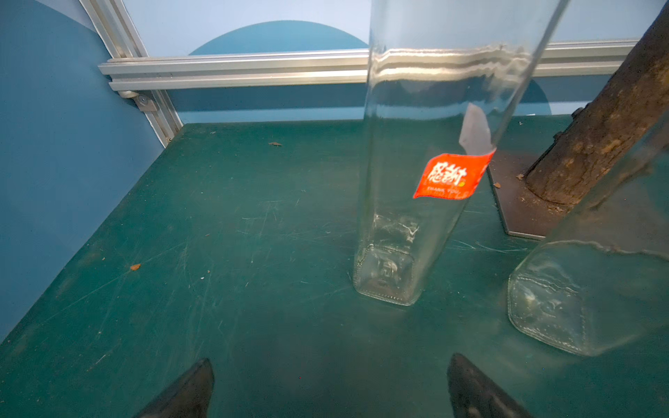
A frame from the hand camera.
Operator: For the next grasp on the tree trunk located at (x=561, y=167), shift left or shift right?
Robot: right
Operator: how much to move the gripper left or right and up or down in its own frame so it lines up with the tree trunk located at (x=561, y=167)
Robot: right by 8.6 inches and up by 1.4 inches
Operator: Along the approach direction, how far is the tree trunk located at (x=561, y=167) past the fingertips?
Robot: roughly 6.3 inches
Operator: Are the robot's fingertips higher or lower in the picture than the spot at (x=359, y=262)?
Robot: lower
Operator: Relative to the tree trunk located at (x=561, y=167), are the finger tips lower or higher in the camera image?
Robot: lower
